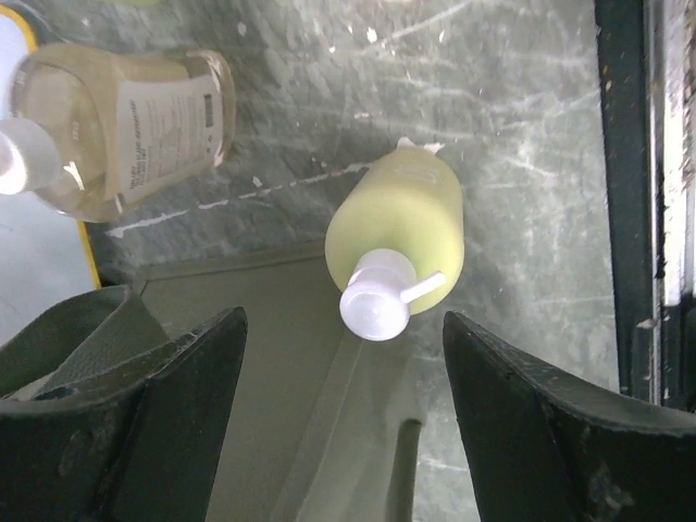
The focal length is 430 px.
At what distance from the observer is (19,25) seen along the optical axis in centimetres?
31.2

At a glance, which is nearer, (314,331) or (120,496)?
(120,496)

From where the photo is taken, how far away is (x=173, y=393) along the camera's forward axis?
0.090 meters

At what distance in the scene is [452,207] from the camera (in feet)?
0.772

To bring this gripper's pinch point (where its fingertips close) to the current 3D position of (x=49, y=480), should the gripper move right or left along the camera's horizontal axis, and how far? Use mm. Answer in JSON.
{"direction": "left", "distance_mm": 41}

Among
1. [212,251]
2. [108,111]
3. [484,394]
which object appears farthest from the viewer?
[212,251]

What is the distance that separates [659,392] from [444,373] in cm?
17.9

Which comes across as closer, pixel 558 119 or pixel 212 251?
pixel 558 119

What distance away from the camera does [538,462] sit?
0.243 ft

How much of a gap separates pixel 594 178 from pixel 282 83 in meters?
0.233

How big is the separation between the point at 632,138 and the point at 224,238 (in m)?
0.325

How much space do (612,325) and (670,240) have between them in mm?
78

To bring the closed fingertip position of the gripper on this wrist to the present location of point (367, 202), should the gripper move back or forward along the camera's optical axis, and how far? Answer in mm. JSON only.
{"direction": "forward", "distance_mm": 71}

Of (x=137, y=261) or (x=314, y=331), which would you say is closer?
(x=314, y=331)

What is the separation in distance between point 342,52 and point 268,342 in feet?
0.670

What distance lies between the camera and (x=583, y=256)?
319mm

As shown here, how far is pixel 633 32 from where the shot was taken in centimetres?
26.1

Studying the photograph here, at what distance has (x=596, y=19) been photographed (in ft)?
0.851

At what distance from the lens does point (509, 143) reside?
0.297 metres

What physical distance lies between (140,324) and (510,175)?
25.9cm

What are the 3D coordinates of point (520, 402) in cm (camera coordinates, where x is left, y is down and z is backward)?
(-3.4, 2.7, -8.2)

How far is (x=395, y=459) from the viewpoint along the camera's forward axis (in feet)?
1.088

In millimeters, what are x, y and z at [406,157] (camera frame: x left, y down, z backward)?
(-40, -71, -284)

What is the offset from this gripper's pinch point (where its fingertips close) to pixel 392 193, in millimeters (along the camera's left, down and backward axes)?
(-22, -55, -69)

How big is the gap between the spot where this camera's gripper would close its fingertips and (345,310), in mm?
37

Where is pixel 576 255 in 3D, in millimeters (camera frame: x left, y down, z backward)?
(-174, -7, -319)

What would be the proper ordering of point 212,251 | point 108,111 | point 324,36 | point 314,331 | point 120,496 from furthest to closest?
point 212,251 > point 324,36 > point 314,331 > point 108,111 > point 120,496
